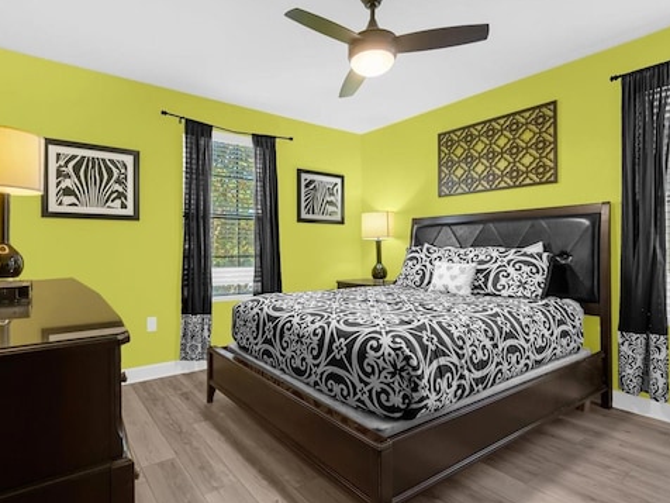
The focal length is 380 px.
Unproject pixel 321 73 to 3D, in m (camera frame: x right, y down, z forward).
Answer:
(-0.13, -1.53, 3.24)

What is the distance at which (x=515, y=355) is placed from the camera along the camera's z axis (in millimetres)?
2221

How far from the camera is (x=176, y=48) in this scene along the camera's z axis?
2.71 metres

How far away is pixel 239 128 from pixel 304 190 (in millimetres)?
1019

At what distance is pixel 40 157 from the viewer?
65.2 inches

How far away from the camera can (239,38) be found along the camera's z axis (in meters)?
2.65

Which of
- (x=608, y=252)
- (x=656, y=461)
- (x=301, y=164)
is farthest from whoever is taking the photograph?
(x=301, y=164)

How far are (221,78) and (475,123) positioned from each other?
2.44 metres

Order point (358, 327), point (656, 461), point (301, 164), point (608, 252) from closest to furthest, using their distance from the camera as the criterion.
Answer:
point (358, 327)
point (656, 461)
point (608, 252)
point (301, 164)

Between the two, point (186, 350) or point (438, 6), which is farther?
point (186, 350)

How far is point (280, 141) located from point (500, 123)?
2195 mm

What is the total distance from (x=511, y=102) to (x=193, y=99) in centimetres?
297

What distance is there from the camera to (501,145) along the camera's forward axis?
369cm

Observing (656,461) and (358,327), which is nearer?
(358,327)

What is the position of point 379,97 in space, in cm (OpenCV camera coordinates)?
(42, -153, 383)

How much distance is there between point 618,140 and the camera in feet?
10.1

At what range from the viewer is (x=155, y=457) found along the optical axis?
6.86 ft

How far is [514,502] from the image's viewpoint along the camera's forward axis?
1.90 meters

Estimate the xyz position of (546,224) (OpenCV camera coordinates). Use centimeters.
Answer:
(172, -23, 335)

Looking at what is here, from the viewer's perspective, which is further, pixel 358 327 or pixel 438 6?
pixel 438 6

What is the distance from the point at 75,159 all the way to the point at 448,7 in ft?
9.79

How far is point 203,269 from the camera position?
138 inches

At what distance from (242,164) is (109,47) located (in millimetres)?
1590
